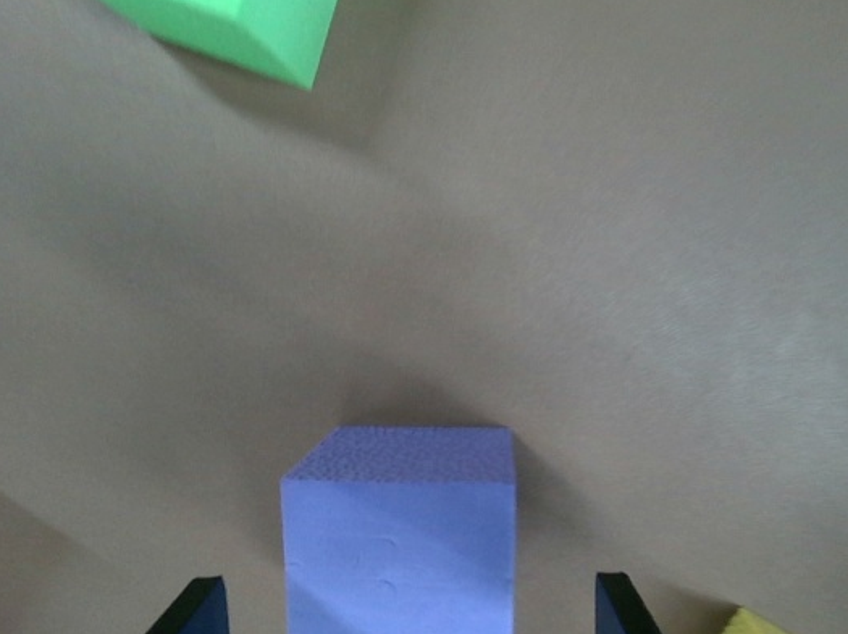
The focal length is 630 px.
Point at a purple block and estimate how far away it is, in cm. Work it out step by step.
Pixel: (401, 513)
Edge pixels: (287, 561), (515, 564)
Size in the image = √((515 - 287)² + (564 - 561)²) = 228 px
Actual size ≈ 5.7 cm
Distance = focal length · actual size / size in the image = 630 · 5.7 / 228 = 15.8 cm
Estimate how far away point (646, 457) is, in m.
0.210
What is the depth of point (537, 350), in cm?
20.8
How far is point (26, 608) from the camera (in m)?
0.234
